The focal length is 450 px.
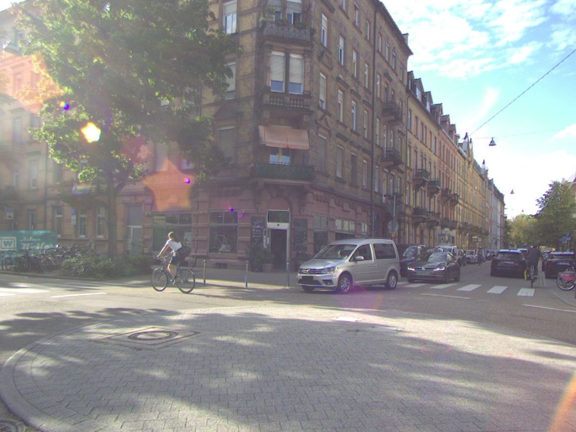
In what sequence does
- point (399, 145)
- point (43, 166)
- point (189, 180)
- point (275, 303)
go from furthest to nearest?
point (399, 145)
point (43, 166)
point (189, 180)
point (275, 303)

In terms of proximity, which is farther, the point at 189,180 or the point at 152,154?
the point at 152,154

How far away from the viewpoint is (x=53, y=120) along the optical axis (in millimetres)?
19412

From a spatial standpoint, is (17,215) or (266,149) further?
(17,215)

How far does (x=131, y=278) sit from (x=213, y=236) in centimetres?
733

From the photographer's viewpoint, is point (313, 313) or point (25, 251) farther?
point (25, 251)

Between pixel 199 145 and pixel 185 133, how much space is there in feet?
2.59

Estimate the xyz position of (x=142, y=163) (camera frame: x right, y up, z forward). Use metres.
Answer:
(-8.88, 3.09, 27.28)

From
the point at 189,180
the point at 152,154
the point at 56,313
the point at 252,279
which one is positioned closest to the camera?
the point at 56,313

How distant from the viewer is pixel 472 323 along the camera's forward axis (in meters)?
7.94

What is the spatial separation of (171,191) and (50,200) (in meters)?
11.8

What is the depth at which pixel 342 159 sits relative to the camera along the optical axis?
28.9 meters

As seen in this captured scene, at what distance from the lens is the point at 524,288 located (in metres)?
16.7

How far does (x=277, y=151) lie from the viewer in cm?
2380

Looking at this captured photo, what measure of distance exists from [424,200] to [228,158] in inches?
1376

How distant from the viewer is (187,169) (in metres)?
25.5

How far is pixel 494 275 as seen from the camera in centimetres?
2400

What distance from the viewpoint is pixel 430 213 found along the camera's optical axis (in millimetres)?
52263

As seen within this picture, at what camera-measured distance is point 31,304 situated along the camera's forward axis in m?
9.61

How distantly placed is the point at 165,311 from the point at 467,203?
7976cm

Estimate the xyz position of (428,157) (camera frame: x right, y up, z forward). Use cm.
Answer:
(1597, 638, 5151)

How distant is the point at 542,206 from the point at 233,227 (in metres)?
67.5

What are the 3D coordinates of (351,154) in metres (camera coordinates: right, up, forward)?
(4.29, 3.99, 30.72)
